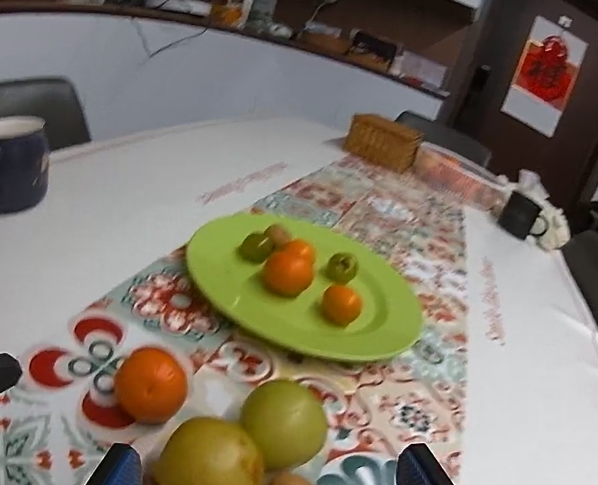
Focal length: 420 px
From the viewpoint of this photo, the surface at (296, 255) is 13.7 inches away.
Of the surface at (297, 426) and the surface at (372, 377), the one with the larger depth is the surface at (372, 377).
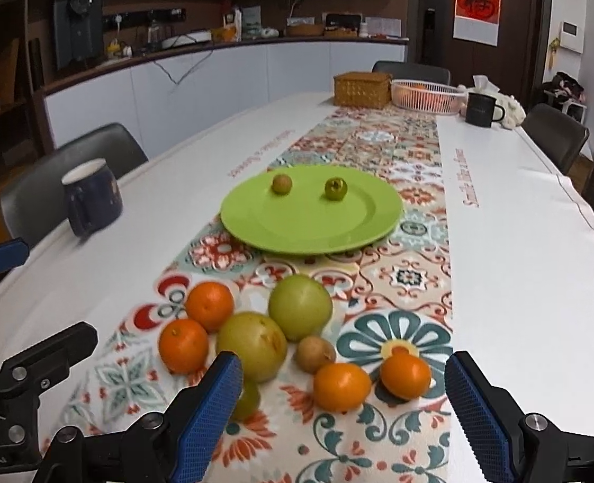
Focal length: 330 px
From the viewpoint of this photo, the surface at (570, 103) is 52.6 inches away.
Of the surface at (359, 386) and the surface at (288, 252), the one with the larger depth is the surface at (288, 252).
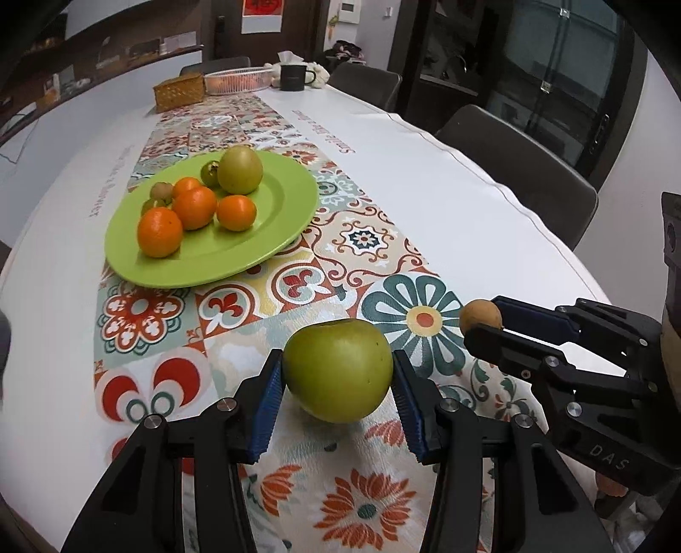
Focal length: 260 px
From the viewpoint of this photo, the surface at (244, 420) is 2.8 inches away.
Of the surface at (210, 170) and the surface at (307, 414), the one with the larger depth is the surface at (210, 170).
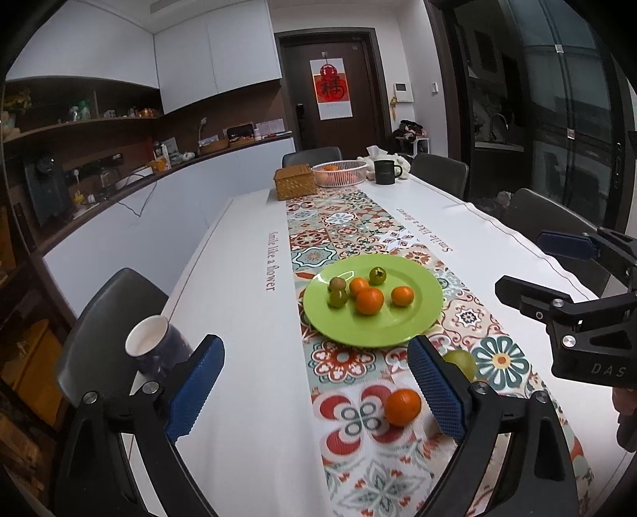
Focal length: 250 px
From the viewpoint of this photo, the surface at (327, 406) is 9.7 inches away.
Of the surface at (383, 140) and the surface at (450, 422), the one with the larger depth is the surface at (383, 140).
